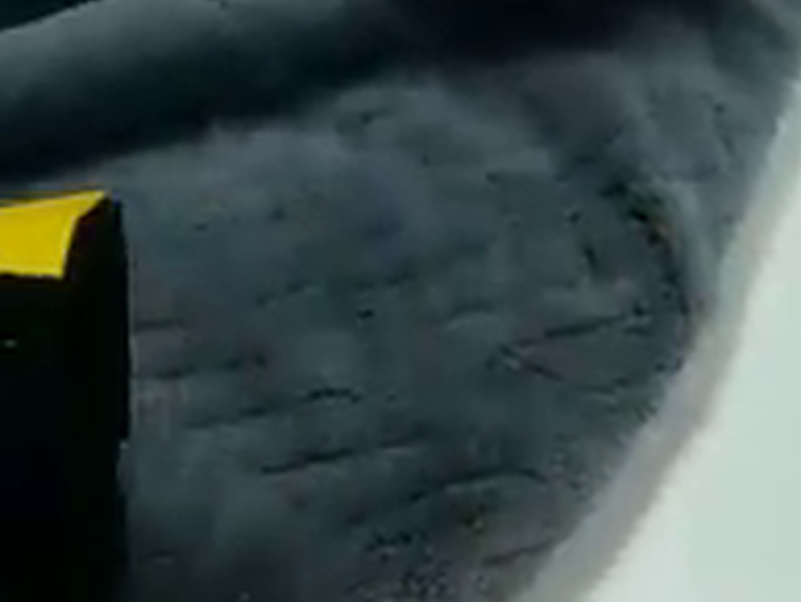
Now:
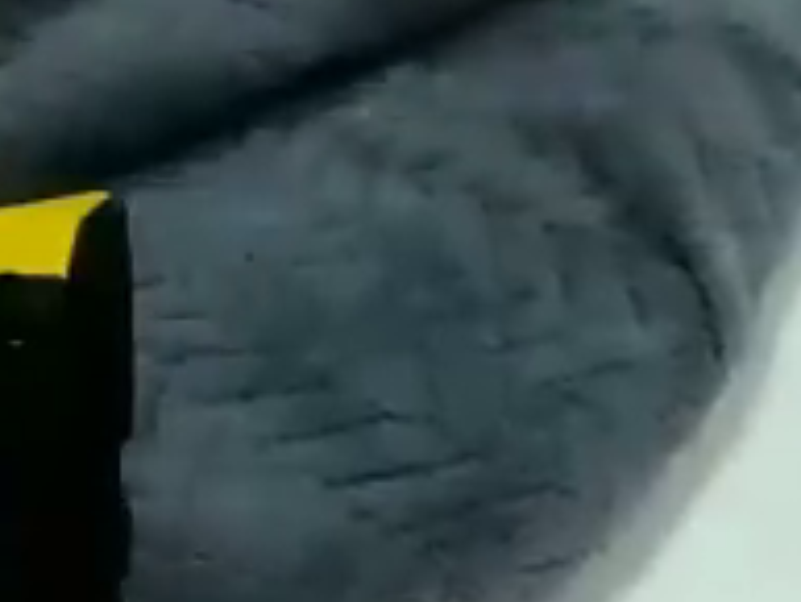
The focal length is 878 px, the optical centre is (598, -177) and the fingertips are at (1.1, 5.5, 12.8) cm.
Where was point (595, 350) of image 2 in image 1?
[551, 314]
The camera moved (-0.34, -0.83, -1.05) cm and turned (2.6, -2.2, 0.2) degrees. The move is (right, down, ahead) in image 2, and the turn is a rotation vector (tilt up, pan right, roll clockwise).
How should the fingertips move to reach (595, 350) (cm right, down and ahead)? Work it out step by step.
Same point in image 1: (551, 314)
Lens distortion: too large to triangulate
Depth by eye: about 16.9 cm
Right of the camera: about -0.1 cm
Down from the camera: about 11.7 cm
From the fingertips = (right, down, depth) - fingertips = (-0.1, 11.7, 16.9) - (1.1, 5.5, 12.8) = (-1.2, 6.2, 4.1) cm
Is that point where the fingertips would close? no
